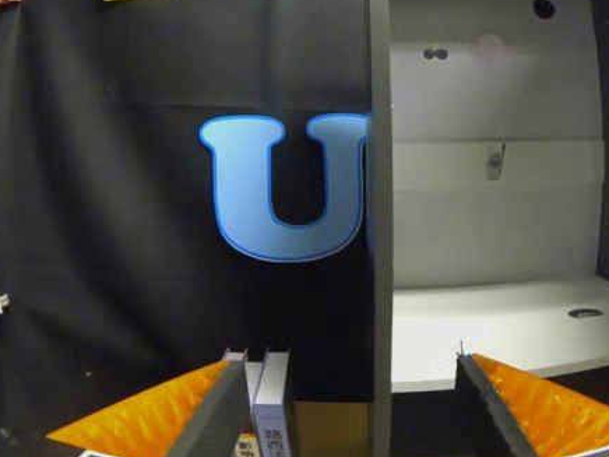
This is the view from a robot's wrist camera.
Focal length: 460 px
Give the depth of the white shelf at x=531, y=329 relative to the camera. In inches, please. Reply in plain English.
From the viewpoint of this photo, the white shelf at x=531, y=329 is 18.6 inches away.
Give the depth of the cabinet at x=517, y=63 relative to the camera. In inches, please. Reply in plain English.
From the viewpoint of this photo, the cabinet at x=517, y=63 is 22.1 inches away.
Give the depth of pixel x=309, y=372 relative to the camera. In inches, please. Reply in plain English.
From the viewpoint of this photo, pixel x=309, y=372 is 34.4 inches away.
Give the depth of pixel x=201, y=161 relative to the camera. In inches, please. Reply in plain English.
From the viewpoint of this photo, pixel x=201, y=161 is 31.5 inches away.
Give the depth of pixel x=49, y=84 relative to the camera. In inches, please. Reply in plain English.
From the viewpoint of this photo, pixel x=49, y=84 is 30.0 inches away.
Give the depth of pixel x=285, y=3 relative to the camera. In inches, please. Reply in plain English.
From the viewpoint of this photo, pixel x=285, y=3 is 28.9 inches away.
